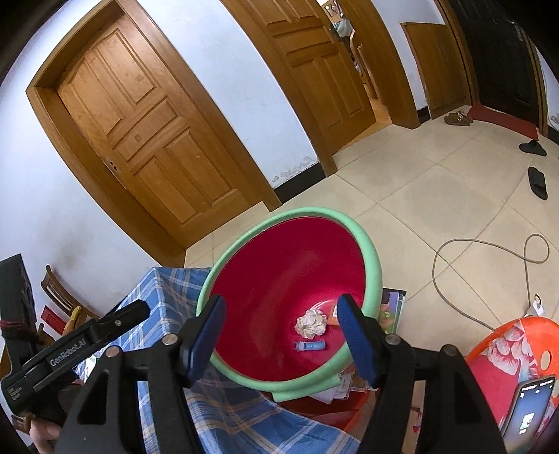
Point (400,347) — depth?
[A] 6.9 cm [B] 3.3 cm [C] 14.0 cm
A
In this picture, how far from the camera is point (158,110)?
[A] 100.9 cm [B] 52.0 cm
A
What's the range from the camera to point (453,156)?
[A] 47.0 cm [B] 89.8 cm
B
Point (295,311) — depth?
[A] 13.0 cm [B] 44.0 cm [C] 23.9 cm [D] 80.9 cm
B
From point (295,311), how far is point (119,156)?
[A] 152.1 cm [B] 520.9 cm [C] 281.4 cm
A
